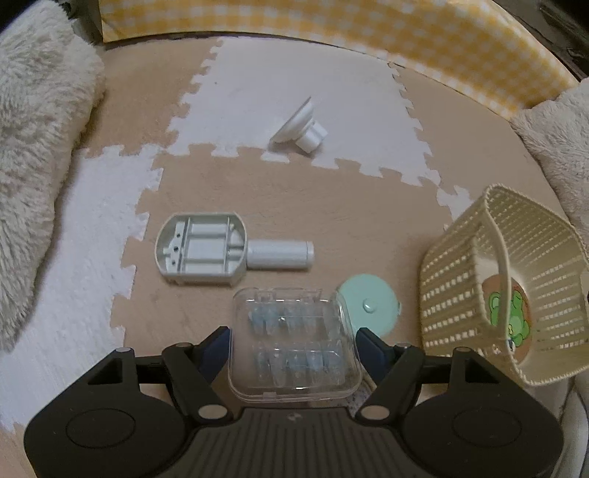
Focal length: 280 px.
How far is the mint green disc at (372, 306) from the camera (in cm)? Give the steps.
True size: about 4.8 cm
Edges: (360, 274), (383, 336)
Apparent size = sqrt((383 - 360)^2 + (336 - 274)^2) = 66 px
Depth = focal length * true size / apparent size = 280 * 4.8 / 66 = 20.4 cm
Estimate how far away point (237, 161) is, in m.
0.229
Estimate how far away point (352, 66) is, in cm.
32.8
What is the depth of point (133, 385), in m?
0.067
